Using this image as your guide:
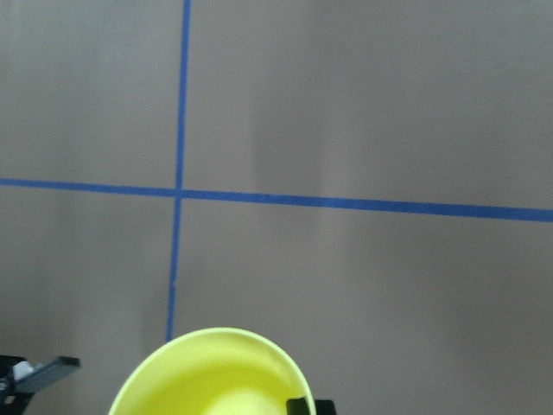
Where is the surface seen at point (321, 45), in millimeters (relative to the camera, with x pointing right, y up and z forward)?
(44, 156, 388)

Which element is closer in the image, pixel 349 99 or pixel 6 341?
pixel 349 99

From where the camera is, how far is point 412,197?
1.172ft

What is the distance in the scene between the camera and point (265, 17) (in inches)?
16.18

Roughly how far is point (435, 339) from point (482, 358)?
0.039 metres

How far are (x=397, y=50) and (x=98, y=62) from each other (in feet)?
1.209

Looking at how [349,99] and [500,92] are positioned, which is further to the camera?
[349,99]

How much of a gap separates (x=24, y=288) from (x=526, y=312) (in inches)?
24.37

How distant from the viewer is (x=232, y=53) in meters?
0.428

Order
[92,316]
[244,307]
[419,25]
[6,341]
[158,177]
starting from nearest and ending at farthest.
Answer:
1. [419,25]
2. [244,307]
3. [158,177]
4. [92,316]
5. [6,341]

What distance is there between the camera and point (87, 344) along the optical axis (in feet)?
1.716

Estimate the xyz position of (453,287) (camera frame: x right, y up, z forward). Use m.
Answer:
(0.153, -0.071, 0.345)

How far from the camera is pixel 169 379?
20.0cm

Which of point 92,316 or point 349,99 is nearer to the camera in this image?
point 349,99

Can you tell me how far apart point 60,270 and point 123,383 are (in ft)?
0.573

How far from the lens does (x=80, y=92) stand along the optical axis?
0.519m

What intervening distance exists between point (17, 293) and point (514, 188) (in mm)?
640

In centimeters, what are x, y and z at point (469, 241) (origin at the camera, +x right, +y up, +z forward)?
(16.4, -3.0, 34.0)

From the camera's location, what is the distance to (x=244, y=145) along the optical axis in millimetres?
424

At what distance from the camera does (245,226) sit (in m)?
0.425

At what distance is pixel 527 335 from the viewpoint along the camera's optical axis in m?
0.324

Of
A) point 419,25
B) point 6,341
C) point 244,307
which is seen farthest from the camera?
point 6,341

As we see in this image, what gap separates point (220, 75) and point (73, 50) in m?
0.234
